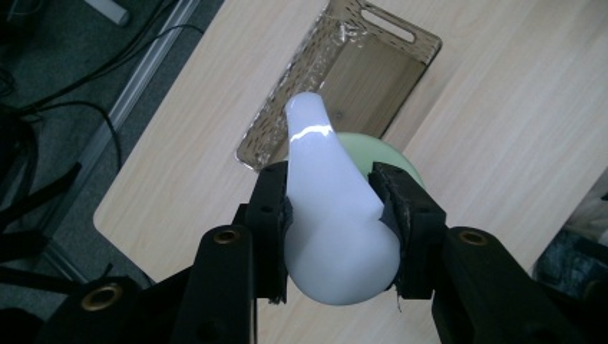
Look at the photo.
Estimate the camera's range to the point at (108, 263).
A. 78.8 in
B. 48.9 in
B
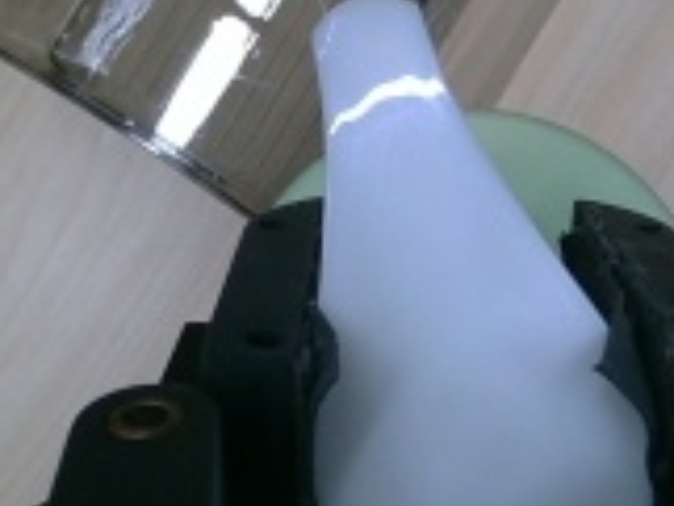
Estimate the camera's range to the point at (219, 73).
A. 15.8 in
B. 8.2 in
A
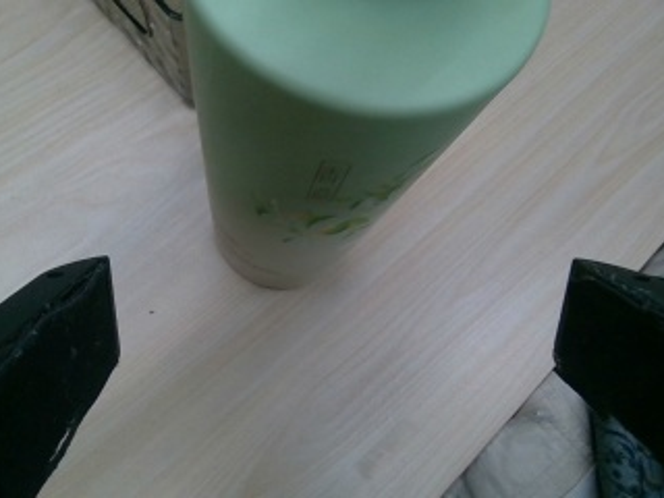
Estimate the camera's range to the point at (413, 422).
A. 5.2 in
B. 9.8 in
B
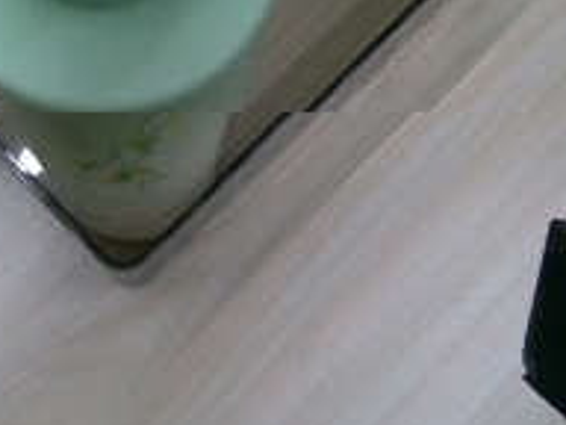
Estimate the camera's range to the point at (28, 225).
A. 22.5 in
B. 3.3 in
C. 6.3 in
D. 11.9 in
D
